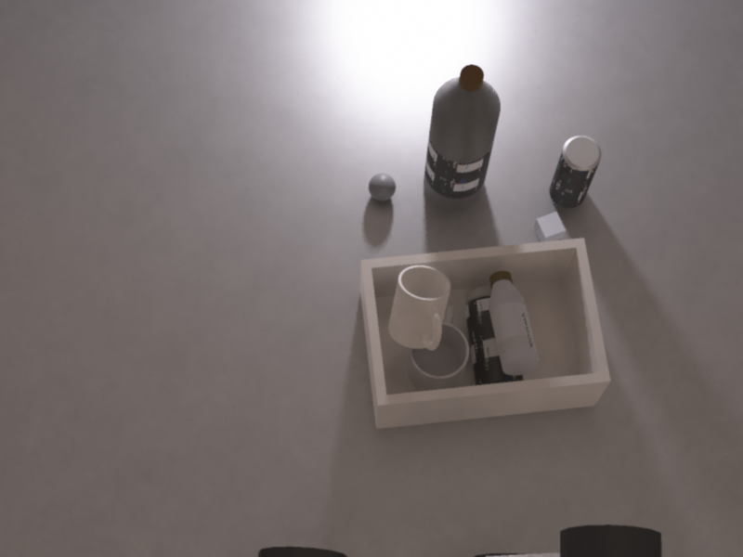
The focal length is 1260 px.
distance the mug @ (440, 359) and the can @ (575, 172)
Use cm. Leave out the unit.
32
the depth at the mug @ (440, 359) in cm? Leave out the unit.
174
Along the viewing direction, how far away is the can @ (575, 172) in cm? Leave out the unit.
172
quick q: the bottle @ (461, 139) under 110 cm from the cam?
no
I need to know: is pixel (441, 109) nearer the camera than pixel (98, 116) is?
yes
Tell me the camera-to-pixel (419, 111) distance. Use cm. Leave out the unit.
189
